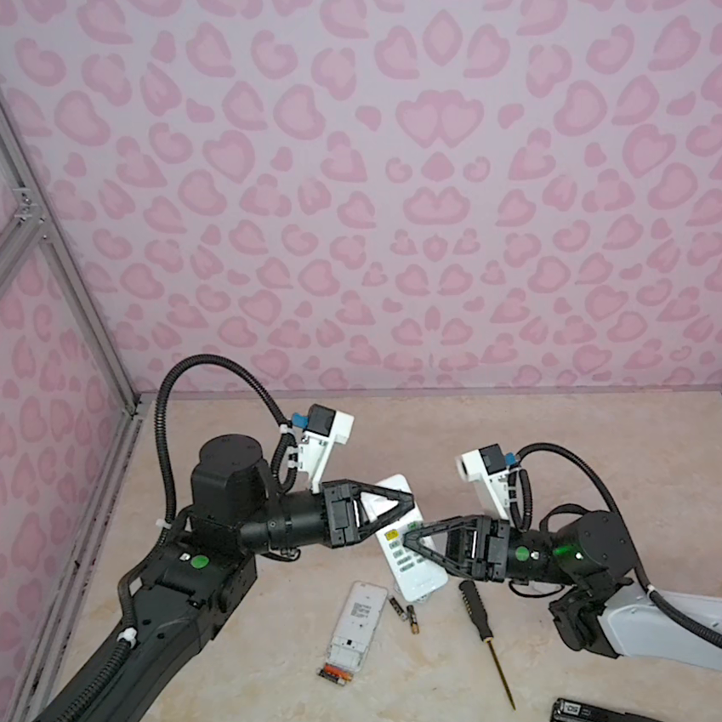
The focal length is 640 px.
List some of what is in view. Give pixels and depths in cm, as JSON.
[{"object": "white remote control", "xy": [361, 612], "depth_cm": 92.3}]
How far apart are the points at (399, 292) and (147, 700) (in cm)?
78.7
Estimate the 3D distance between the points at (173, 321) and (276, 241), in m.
0.258
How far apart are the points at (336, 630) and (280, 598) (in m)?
0.108
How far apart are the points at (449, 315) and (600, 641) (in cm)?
65.2
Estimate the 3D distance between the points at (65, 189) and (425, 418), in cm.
68.5
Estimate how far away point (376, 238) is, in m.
1.017
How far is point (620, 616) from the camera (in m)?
0.631
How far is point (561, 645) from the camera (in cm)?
91.3
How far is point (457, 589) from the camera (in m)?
0.952
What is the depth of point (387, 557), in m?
0.673
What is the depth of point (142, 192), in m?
0.948
